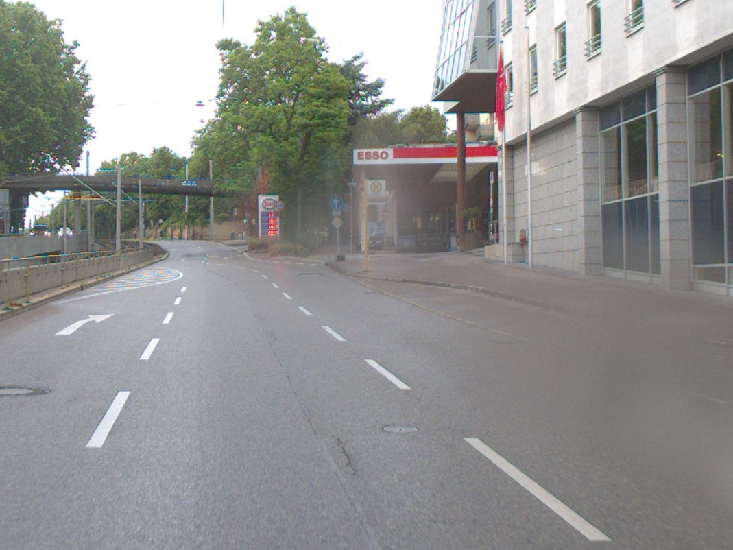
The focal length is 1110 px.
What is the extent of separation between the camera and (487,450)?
8.52 m

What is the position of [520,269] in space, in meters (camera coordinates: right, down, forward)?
(5.02, -0.19, 37.04)

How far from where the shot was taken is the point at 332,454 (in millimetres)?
8154

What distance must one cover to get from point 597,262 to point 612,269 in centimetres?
74

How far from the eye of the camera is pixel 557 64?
37304mm

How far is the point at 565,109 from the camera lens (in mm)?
36488

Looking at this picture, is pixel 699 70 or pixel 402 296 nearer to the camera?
pixel 699 70

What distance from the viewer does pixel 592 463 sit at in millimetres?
8063

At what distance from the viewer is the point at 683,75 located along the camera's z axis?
2853 centimetres

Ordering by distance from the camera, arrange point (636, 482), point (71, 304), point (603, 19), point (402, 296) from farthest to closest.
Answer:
point (603, 19) > point (402, 296) > point (71, 304) > point (636, 482)

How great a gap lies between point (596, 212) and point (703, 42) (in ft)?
29.9

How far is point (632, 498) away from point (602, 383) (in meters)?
5.88

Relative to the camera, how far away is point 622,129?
32.8 metres

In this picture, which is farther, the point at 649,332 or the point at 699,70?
the point at 699,70

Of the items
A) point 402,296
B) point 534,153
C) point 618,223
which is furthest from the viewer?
point 534,153

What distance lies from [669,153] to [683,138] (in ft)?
1.97

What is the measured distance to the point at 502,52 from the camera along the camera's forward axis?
41317 millimetres

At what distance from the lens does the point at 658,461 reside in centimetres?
821

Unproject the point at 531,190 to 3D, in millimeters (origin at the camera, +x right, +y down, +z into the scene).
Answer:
(6141, -2997, 41996)

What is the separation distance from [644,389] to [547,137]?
93.7 ft

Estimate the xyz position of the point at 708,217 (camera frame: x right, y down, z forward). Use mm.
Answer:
(8316, -1352, 27888)

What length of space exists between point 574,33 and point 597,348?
20.7 metres
